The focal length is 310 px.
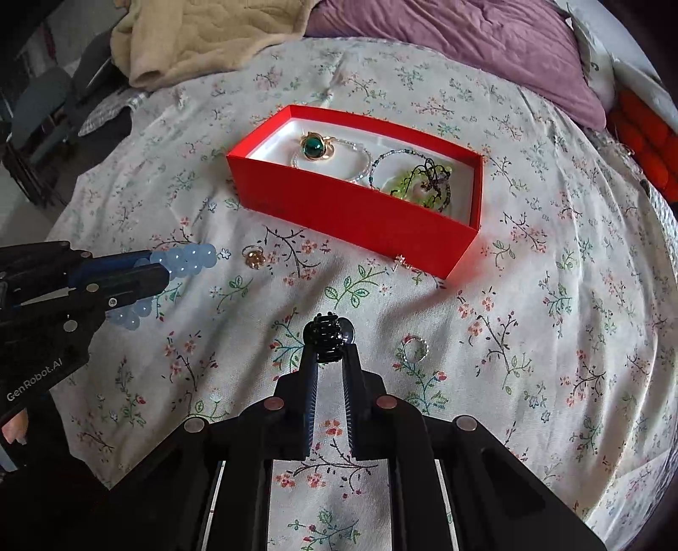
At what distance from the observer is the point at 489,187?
0.217 metres

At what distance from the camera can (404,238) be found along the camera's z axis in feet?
0.533

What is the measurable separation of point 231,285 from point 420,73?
400 mm

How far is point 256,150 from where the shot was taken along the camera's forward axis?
0.620ft

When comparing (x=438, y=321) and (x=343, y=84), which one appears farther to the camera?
(x=343, y=84)

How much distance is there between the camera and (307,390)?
0.073 m

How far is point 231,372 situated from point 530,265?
245 millimetres

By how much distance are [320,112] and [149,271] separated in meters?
0.191

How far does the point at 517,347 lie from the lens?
15.1 centimetres

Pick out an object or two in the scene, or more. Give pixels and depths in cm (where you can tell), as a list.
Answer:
- silver ring (417, 347)
- small gold ring (254, 256)
- small black spiky clip (324, 335): 9.9 cm

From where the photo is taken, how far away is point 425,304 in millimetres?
169

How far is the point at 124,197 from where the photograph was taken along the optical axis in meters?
0.243

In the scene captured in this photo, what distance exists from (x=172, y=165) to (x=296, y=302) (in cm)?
24.4

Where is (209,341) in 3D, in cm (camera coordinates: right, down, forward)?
(-8.5, 3.8, 16.7)

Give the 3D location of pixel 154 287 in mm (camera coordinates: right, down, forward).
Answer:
(-97, 0, 121)

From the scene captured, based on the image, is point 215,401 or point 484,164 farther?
point 484,164

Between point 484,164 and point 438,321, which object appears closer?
point 438,321

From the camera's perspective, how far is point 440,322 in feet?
0.532
